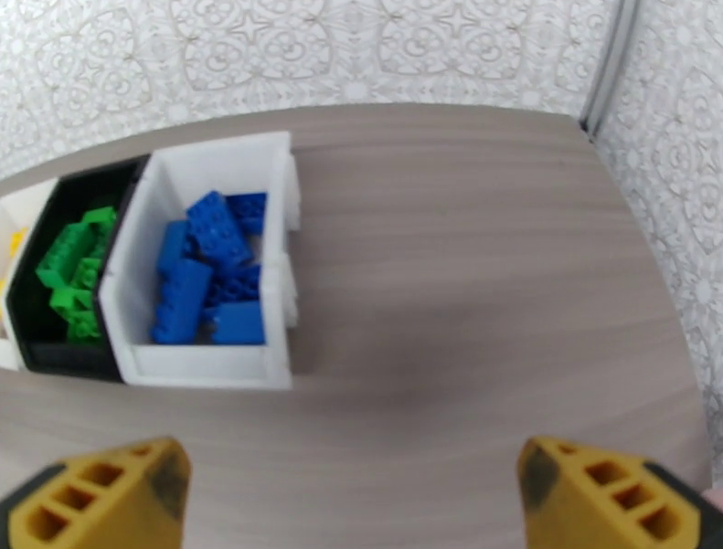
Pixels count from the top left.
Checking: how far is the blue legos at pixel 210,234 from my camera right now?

27.5 centimeters.

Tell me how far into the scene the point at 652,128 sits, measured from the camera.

35.4 centimeters.

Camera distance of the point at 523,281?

29.2 centimeters.

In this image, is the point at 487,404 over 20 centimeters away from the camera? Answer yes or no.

Yes.

